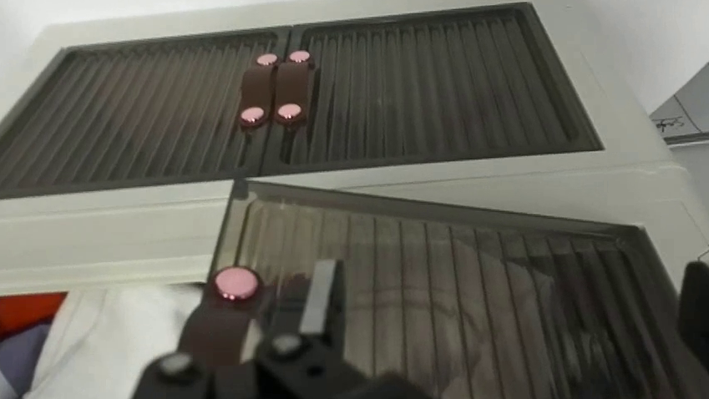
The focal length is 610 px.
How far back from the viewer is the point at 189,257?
328mm

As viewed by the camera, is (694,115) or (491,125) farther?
(694,115)

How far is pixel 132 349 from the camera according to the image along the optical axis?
1.081 ft

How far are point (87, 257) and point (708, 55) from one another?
572mm

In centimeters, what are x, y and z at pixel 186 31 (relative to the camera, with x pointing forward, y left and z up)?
(52.5, 13.9, 14.0)

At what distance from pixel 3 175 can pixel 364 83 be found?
0.240 meters

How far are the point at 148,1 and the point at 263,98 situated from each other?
20.6cm

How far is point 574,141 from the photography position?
1.132ft

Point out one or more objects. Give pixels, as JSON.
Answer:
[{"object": "shiny stud", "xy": [237, 284]}]

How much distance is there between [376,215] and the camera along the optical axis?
329mm

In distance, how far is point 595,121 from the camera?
0.353m

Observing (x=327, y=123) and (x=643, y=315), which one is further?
(x=327, y=123)

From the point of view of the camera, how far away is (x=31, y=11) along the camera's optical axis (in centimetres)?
56.4

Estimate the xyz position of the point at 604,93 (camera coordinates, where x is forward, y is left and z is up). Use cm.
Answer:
(37.1, -15.4, 6.5)

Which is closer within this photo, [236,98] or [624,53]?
[236,98]

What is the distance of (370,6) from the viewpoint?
20.53 inches

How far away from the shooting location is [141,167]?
15.51 inches

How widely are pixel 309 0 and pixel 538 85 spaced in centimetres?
24.1
